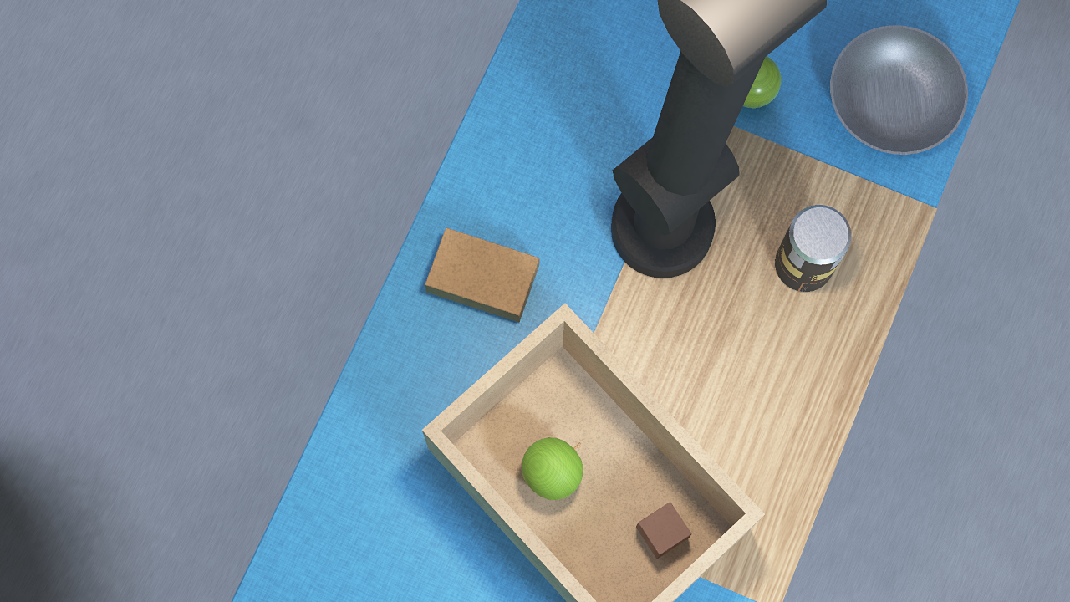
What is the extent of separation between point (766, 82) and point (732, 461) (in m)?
0.426

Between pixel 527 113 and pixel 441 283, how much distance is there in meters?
0.234

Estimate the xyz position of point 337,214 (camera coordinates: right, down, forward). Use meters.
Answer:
(-0.321, -0.141, 2.850)

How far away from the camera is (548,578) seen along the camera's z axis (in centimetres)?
184.4

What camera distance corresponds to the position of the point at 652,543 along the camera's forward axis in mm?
1850

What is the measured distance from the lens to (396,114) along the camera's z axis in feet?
9.495

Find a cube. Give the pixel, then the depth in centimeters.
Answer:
(663, 530), 185.3 centimeters

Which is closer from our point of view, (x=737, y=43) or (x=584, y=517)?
(x=737, y=43)

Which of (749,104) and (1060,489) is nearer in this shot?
(749,104)

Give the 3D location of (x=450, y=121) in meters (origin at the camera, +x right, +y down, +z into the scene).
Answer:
(-0.138, -0.295, 2.891)

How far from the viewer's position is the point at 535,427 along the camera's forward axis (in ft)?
6.307

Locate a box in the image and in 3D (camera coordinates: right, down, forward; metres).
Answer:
(482,274), at (-0.058, -0.029, 1.936)

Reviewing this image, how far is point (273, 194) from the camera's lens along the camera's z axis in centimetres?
285.9

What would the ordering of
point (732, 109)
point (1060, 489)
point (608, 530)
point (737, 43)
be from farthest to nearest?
point (1060, 489)
point (608, 530)
point (732, 109)
point (737, 43)

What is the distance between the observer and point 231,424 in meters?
2.763

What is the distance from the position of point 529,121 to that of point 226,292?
0.958m

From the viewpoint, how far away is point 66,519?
8.941ft

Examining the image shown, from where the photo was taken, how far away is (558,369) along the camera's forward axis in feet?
6.361

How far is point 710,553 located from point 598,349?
0.238m
